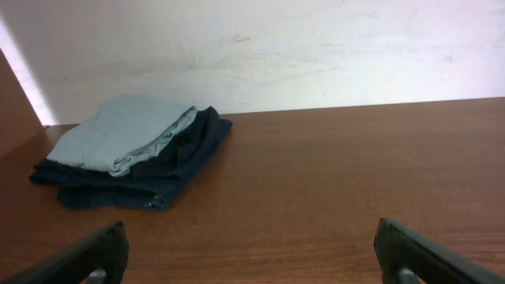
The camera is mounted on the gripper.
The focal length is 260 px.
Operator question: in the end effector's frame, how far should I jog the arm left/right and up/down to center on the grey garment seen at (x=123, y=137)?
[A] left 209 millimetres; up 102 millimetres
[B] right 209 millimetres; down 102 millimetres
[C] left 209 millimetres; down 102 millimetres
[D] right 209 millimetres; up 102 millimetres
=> C
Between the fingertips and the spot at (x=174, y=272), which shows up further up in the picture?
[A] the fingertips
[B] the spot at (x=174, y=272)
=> A
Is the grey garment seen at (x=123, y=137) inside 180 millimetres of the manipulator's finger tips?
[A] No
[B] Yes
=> A
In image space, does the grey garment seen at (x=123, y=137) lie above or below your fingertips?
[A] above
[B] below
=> A
